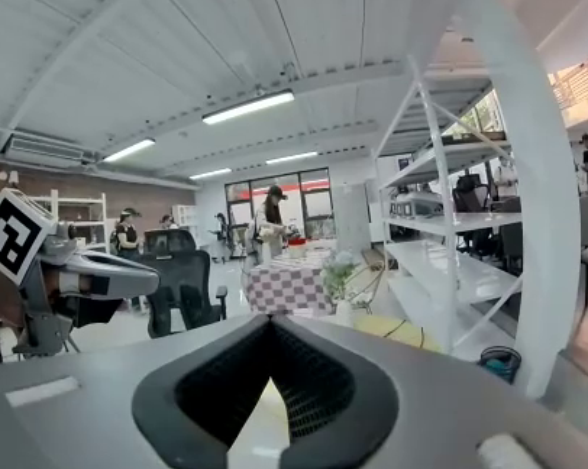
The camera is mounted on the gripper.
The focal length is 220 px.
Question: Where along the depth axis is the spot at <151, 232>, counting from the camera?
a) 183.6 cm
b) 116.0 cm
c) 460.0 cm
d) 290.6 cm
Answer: b) 116.0 cm

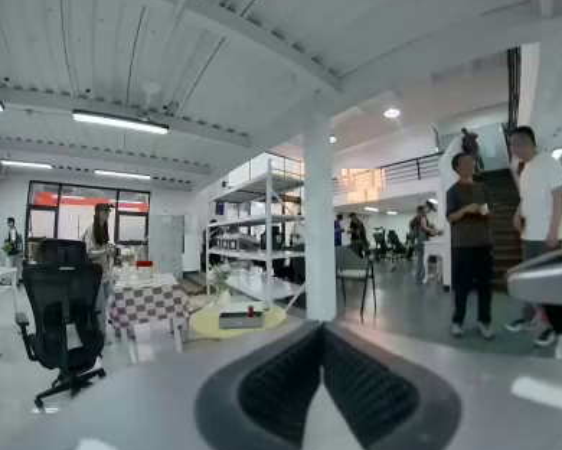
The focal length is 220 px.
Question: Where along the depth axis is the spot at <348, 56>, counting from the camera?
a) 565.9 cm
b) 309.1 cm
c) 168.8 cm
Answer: c) 168.8 cm

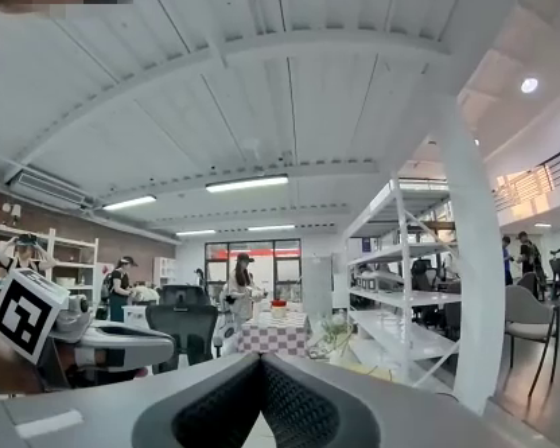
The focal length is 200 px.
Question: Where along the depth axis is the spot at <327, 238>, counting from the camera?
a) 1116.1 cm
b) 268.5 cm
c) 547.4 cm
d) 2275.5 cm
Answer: c) 547.4 cm

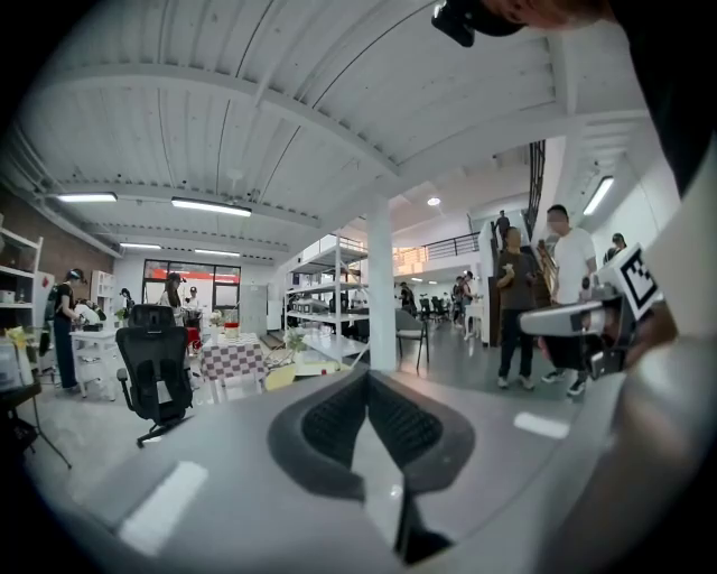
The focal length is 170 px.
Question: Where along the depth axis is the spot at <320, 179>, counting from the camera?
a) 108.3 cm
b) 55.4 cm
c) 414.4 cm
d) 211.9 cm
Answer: d) 211.9 cm

